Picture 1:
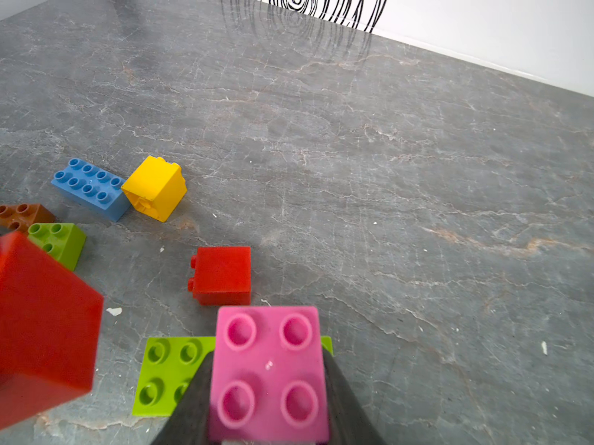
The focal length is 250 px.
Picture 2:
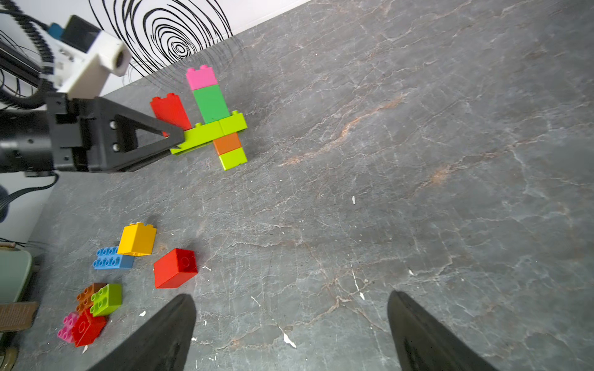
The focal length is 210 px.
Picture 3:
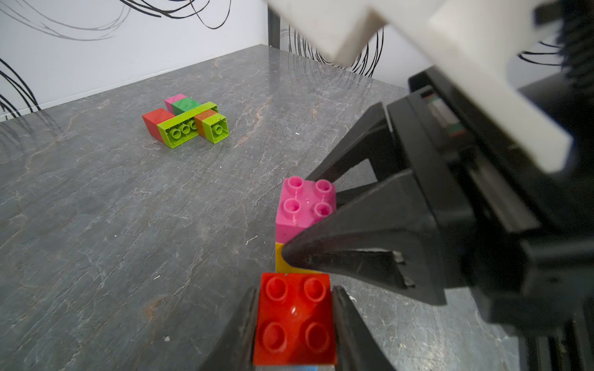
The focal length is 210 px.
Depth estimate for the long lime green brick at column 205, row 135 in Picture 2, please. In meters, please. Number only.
0.254

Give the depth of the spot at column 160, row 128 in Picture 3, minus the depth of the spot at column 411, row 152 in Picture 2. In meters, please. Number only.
0.076

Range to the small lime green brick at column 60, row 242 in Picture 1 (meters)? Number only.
0.170

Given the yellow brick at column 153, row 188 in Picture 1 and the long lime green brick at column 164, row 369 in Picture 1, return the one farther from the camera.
yellow brick

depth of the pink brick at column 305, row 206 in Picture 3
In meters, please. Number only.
0.113

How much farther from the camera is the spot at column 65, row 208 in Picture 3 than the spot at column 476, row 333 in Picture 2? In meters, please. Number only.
0.078

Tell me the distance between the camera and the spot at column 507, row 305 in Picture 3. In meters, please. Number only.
0.061

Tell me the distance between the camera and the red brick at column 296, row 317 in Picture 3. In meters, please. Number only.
0.084

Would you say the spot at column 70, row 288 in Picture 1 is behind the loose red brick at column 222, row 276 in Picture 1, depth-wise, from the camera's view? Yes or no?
no

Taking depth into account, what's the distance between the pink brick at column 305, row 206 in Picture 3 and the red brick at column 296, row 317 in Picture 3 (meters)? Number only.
0.049

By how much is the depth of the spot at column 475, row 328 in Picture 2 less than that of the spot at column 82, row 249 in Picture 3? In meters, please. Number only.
0.048

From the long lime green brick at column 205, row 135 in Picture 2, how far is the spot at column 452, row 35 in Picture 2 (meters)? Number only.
0.325

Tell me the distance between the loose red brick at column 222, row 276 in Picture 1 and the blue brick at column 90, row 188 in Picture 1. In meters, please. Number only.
0.145

